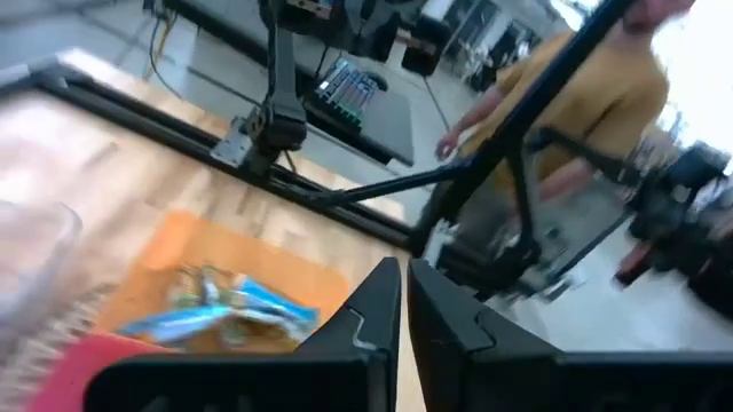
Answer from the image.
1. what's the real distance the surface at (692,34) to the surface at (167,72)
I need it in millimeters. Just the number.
3631
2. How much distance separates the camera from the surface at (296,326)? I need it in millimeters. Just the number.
477
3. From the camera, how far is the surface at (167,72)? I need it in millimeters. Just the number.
2514
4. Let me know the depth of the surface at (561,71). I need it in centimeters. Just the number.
56.8
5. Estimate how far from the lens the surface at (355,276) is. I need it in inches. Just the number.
25.9
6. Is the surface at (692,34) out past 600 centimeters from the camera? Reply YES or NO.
NO.
